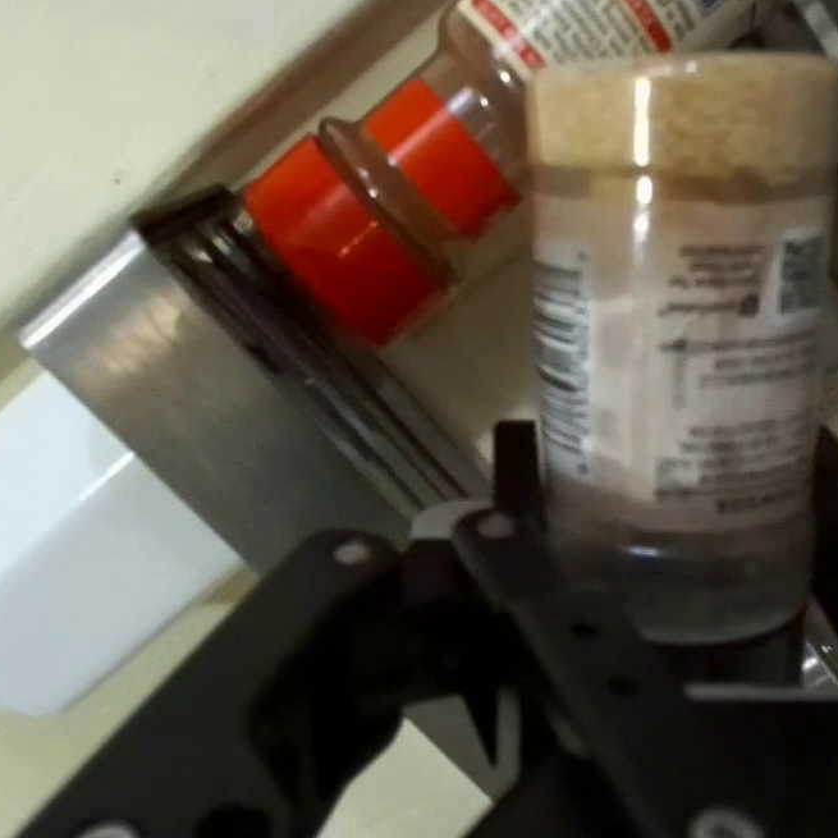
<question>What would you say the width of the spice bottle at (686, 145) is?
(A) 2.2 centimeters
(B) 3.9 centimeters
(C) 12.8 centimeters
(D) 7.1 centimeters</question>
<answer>B</answer>
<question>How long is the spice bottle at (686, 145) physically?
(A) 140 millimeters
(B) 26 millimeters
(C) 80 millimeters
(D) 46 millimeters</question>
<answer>C</answer>
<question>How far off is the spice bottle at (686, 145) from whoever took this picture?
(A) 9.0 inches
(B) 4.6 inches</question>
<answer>B</answer>
